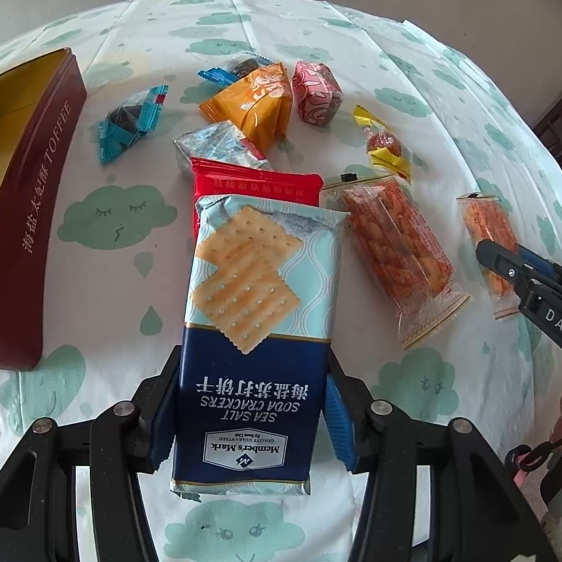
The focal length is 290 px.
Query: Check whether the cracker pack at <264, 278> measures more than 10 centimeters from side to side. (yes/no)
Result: No.
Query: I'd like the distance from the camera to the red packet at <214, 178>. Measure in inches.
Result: Depth: 4.5 inches.
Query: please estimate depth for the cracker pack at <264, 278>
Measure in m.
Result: The cracker pack at <264, 278> sits about 0.094 meters away.
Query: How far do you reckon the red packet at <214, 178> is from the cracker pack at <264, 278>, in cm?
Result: Looks like 5.0 centimeters.
